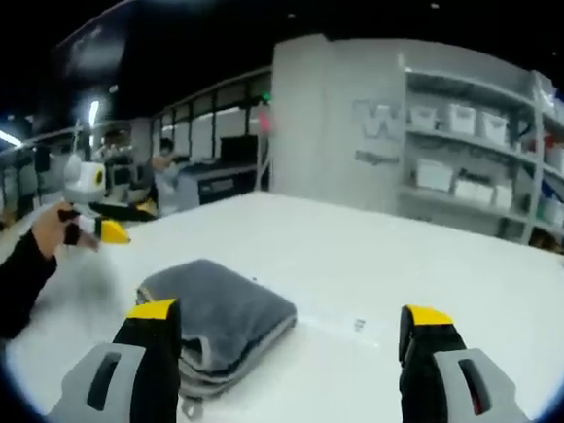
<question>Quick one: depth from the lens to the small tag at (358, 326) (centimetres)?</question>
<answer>~25.4 cm</answer>
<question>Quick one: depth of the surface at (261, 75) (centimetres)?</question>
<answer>~320.2 cm</answer>
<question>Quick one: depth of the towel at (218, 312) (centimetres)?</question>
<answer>~21.0 cm</answer>
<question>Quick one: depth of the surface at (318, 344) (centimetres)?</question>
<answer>~22.9 cm</answer>
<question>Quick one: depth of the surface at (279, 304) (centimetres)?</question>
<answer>~24.2 cm</answer>
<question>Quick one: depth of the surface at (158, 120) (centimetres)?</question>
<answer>~513.4 cm</answer>
